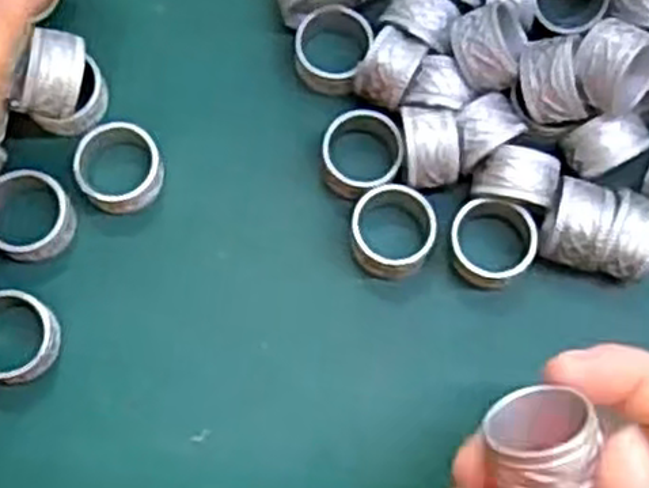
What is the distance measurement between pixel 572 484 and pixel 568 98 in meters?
0.13

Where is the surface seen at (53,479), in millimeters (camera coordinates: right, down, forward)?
(-84, 72, 306)

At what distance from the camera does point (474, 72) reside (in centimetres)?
30.7

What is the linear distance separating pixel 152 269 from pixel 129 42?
8.2 cm

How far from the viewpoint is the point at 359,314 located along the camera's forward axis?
0.32 m

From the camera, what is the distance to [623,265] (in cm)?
30.5

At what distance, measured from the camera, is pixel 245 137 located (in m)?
0.33

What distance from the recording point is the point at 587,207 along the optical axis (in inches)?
11.91

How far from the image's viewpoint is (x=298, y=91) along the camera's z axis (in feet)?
1.10

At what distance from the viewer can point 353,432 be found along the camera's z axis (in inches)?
12.38

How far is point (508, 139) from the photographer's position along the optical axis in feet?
1.01

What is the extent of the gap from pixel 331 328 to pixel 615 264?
0.09 meters

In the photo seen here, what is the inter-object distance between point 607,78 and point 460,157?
0.05 m

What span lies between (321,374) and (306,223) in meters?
0.05

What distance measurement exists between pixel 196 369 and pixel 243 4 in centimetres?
13.1

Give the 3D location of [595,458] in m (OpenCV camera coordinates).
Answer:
(0.062, 0.049, 0.225)

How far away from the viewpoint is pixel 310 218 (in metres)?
0.33

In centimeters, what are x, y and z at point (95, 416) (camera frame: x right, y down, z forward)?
(-7.3, 5.4, 31.2)
